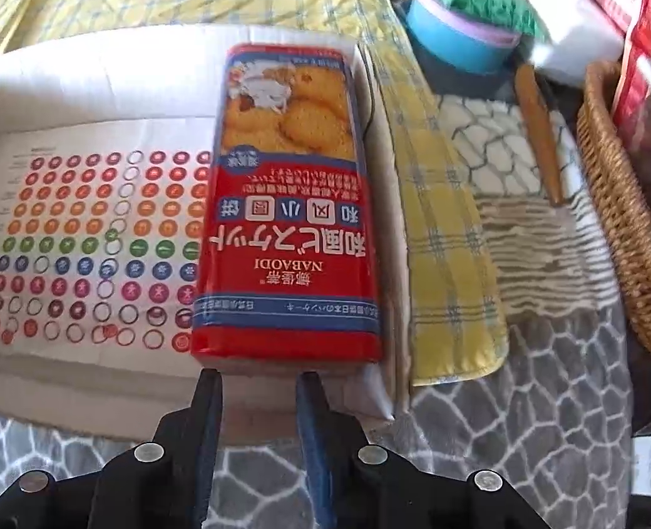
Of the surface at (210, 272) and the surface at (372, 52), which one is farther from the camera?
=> surface at (372, 52)
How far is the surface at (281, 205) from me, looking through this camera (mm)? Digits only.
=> 143
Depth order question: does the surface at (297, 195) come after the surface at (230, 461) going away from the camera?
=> Nope
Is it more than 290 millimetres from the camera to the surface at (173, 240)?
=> Nope
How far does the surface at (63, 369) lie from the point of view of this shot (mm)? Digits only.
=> 166
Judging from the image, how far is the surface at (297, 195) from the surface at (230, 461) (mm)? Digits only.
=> 136
